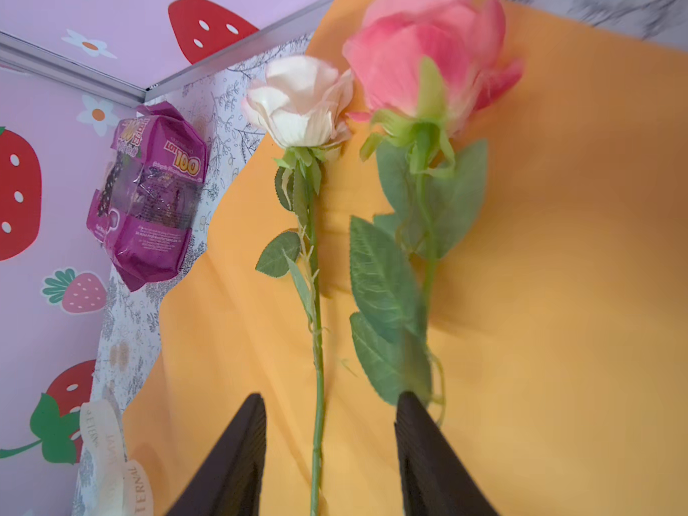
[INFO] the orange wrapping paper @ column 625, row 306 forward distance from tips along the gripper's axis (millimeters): 39
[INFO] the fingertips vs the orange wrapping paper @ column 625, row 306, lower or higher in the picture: lower
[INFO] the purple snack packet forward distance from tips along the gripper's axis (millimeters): 247
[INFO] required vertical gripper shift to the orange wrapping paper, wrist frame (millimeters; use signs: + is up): 2
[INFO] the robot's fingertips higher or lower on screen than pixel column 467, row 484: higher
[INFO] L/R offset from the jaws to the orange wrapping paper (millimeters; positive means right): 115
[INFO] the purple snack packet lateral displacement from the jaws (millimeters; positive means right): -186
